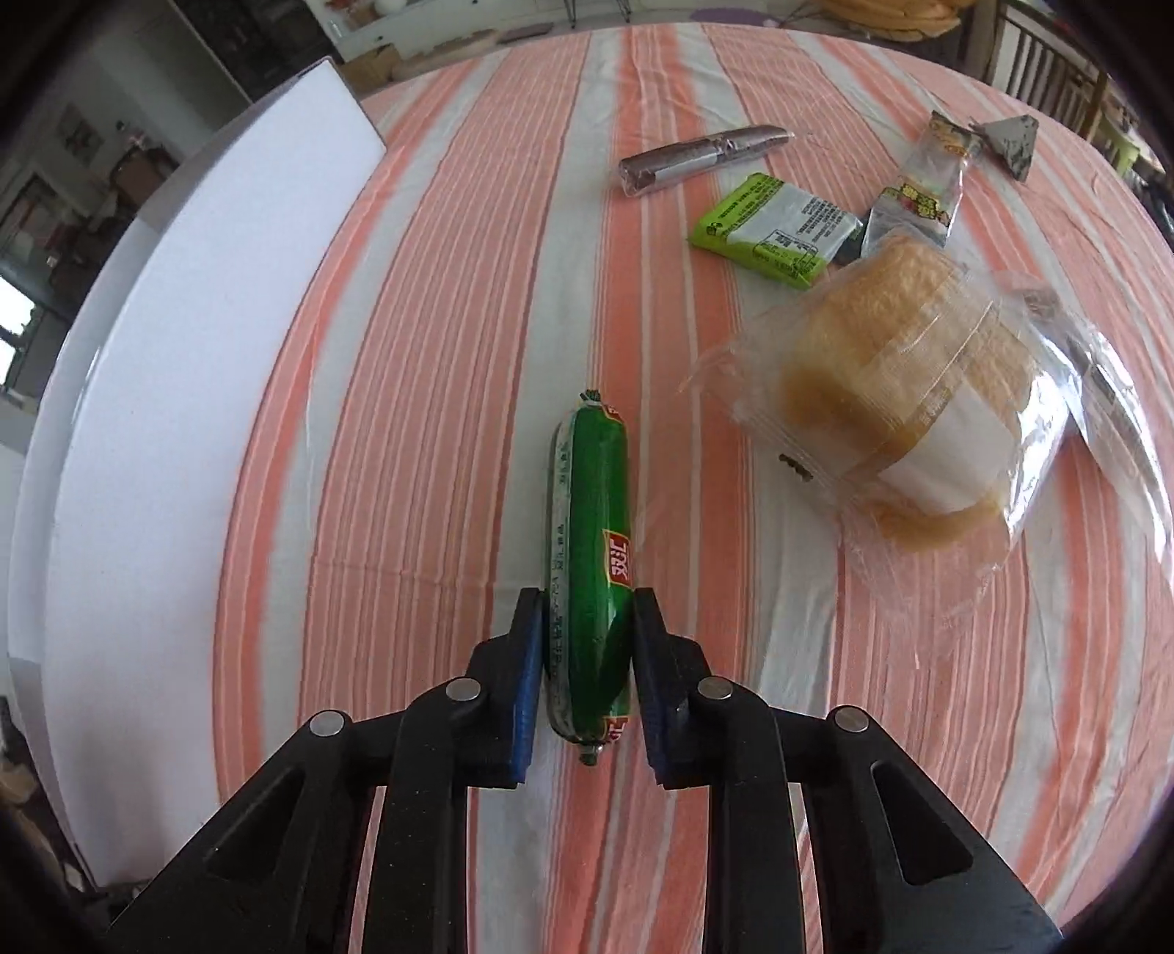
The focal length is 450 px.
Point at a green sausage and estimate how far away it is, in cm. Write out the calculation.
Position in the image: (591, 544)
Edge pixels: (544, 577), (632, 577)
Size in the image = 632 - 544 = 88 px
True size ≈ 2.2 cm
Distance from the camera = focal length · true size / size in the image = 450 · 2.2 / 88 = 11.3 cm
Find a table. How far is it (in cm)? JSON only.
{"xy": [456, 309], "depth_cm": 17.3}
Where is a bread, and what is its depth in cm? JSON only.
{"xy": [903, 412], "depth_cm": 8.2}
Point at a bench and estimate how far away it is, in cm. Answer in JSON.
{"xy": [441, 368], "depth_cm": 16.5}
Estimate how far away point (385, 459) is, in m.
0.16
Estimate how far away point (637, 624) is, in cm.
10.0
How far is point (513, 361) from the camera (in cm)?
15.8
